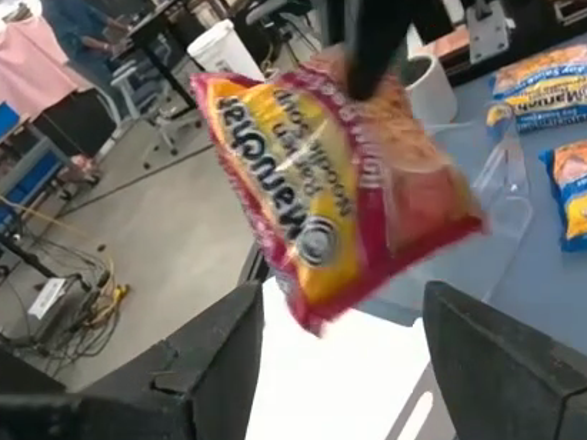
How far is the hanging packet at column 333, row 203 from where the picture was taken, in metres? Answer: Depth: 0.203 m.
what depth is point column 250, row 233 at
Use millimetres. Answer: Estimated at 2492 mm.
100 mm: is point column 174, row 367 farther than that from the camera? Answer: no
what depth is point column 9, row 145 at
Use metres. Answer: It's 4.596 m away.
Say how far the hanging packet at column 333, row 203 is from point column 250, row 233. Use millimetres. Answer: That's roughly 2303 mm.
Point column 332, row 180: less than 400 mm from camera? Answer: yes
